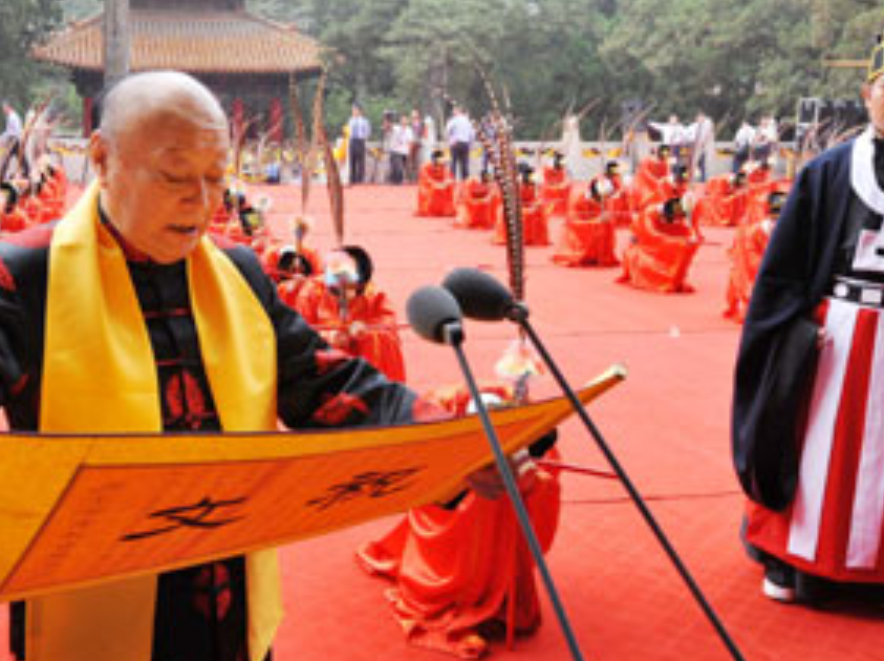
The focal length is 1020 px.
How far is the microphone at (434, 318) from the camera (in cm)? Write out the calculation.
Opposite edges: (434, 284), (434, 344)
Actual size across the view ≈ 7.3 cm
Size in the image = 344 - 284 = 60 px
Distance from the camera = focal length * actual size / size in the image = 1020 * 7.3 / 60 = 124.1 cm
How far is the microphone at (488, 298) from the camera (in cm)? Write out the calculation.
Opposite edges: (456, 268), (502, 321)
Actual size across the view ≈ 8.9 cm
Size in the image = sqrt((502 - 456)^2 + (321 - 268)^2) = 70 px
Distance from the camera = focal length * actual size / size in the image = 1020 * 8.9 / 70 = 129.7 cm
